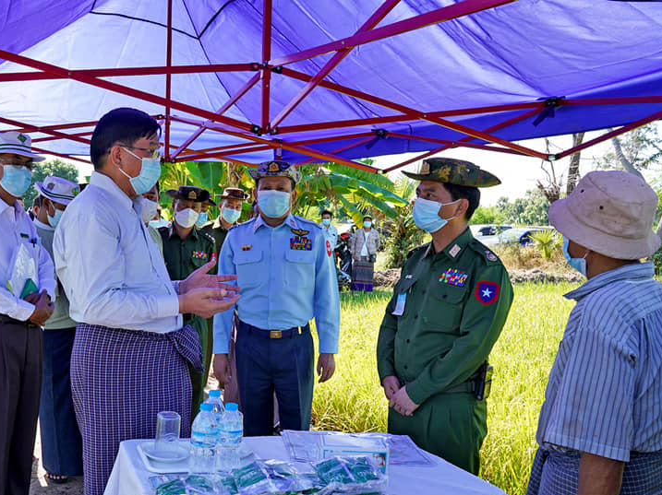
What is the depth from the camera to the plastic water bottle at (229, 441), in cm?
184.6
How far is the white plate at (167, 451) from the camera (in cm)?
183.1
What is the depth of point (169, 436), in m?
1.914
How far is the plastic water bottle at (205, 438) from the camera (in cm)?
179.9
